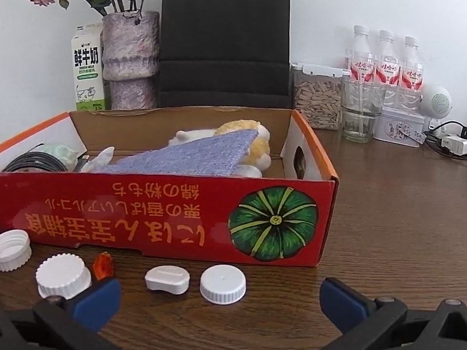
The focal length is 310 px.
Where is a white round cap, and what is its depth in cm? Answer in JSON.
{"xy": [222, 283], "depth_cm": 19.5}
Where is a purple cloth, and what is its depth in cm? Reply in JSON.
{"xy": [188, 156], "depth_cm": 25.6}
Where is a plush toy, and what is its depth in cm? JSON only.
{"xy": [261, 149], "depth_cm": 31.3}
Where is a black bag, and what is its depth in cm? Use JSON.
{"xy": [226, 35], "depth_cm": 52.1}
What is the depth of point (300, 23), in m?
0.571
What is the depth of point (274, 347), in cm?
16.1
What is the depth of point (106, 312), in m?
0.109
